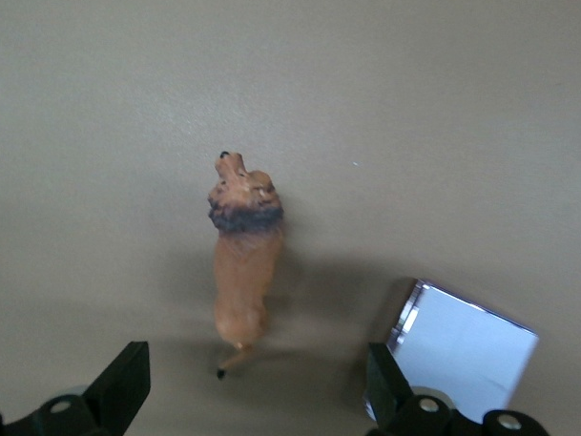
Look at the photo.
Input: State the gripper-frame displacement from the fingertips to the lion statue at pixel [244, 255]. Answer in centimetres.
Output: The lion statue at pixel [244, 255] is 0.7 cm left, 4.2 cm up and 0.9 cm forward.
Input: Where's the pale-lavender phone at pixel [461, 350] relative to the claw, left or right?
Output: I'm going with right.
Input: For this image, determine the depth of the pale-lavender phone at pixel [461, 350]. Answer in centimetres.
Output: Approximately 20.7 cm.
Input: In image space from the wrist cam, does the gripper go up or down toward the pale-lavender phone at pixel [461, 350]?
Output: Down.
